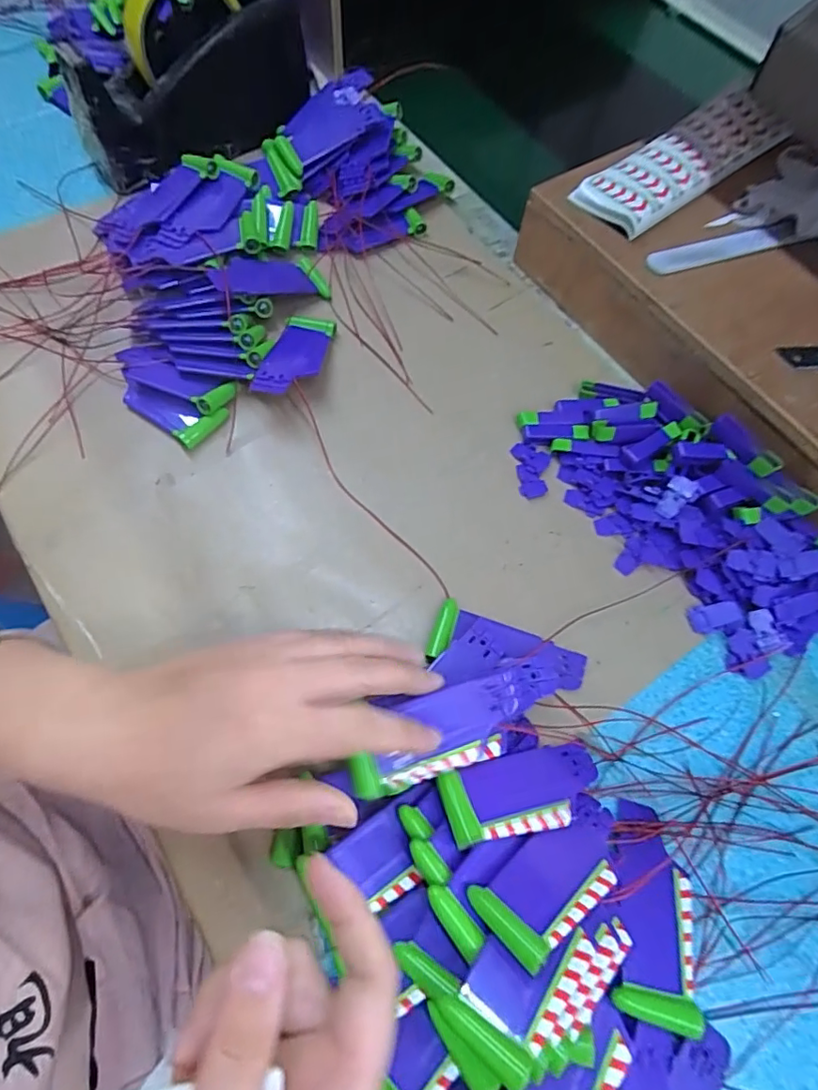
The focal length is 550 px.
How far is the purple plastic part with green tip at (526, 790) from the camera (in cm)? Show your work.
Opposite edges: (445, 815), (597, 772)
Actual span ≈ 8.0 cm
Span in the image = sqrt((597 - 445)^2 + (815 - 772)^2) = 158 px
Distance from the camera = focal length * actual span / span in the image = 550 * 8.0 / 158 = 27.8 cm
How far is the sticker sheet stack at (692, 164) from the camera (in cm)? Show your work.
Opposite edges: (597, 217), (762, 109)
Actual span ≈ 14.3 cm
Span in the image = sqrt((762 - 597)^2 + (217 - 109)^2) = 197 px
Distance from the camera = focal length * actual span / span in the image = 550 * 14.3 / 197 = 39.9 cm
